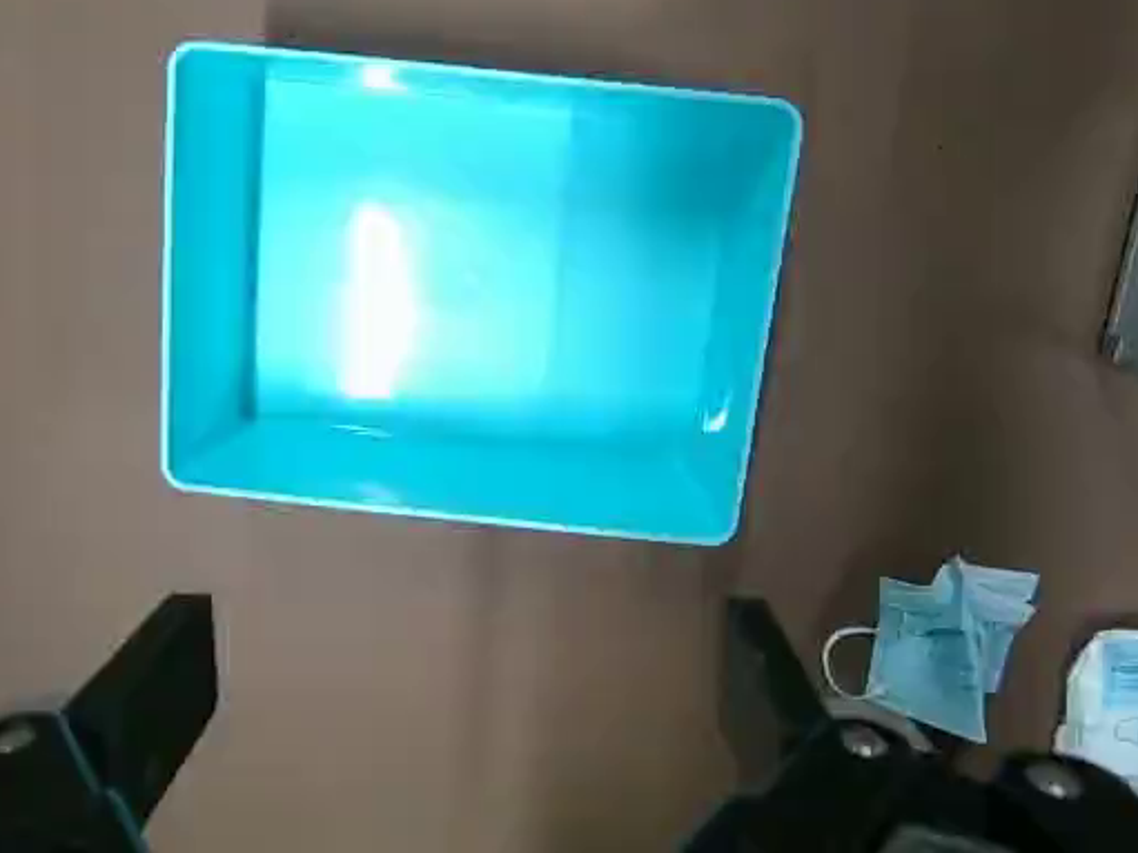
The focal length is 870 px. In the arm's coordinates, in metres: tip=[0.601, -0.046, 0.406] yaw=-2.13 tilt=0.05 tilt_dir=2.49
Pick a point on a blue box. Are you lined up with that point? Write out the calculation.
Blue box: pixel (471, 295)
Going straight down, the gripper lands at: (518, 298)
Offset right in the image ≈ -0.030 m
Offset up in the image ≈ 0.003 m
Image right, in the arm's axes = (cos(yaw), sin(yaw)) = (cos(-2.13), sin(-2.13)) = (-0.531, -0.848)
Image up, in the arm's axes = (-sin(yaw), cos(yaw)) = (0.848, -0.531)
Move = offset right × image right + offset up × image up = -0.030 × (-0.531, -0.848) + 0.003 × (0.848, -0.531) = (0.018, 0.024) m
Target = tip + move = (0.601, -0.046) + (0.018, 0.024) = (0.619, -0.022) m
Length of the move = √(0.018² + 0.024²) = 0.030 m
Lined up (within 0.02 m)? 0.030 ≥ 0.02, so no
